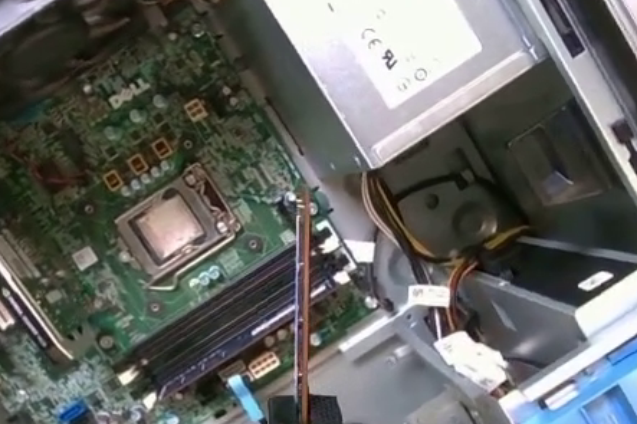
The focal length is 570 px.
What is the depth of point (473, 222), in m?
0.380
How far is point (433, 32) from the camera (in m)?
0.216
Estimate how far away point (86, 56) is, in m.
0.292
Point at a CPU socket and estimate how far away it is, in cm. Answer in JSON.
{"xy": [187, 222], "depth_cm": 35.8}
